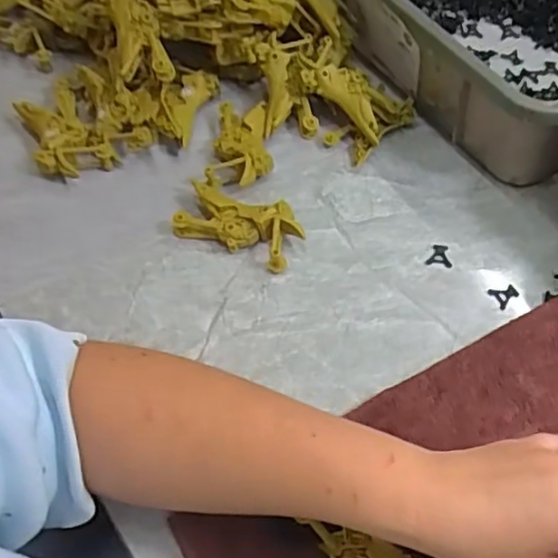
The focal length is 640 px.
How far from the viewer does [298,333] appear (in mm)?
484

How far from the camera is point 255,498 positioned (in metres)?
0.336

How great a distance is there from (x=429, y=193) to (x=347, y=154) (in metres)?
0.087

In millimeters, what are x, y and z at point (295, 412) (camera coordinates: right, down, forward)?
(10, 71, 337)

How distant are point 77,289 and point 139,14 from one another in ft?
0.854

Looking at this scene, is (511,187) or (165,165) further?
(165,165)

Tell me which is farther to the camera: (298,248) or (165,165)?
(165,165)

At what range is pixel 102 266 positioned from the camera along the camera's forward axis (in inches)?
21.20

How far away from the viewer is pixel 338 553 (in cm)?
36.2

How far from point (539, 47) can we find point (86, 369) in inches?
22.42

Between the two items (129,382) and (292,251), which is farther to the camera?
(292,251)

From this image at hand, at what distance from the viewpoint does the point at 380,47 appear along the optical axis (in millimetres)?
637

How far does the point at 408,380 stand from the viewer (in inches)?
17.36

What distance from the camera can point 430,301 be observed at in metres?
0.490

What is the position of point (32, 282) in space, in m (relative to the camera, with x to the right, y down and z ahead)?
(-0.182, 0.005, 0.538)

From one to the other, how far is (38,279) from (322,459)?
31.3cm

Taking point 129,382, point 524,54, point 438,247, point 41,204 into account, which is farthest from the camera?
point 524,54

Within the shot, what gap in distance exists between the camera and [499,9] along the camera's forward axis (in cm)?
70.5

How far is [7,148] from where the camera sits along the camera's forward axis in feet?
2.096

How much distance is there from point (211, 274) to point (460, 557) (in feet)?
0.988

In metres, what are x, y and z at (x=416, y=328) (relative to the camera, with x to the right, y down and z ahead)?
(0.105, 0.038, 0.475)

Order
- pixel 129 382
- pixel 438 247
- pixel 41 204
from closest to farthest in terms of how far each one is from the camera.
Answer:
pixel 129 382 → pixel 438 247 → pixel 41 204

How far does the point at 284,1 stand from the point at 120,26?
0.498 ft
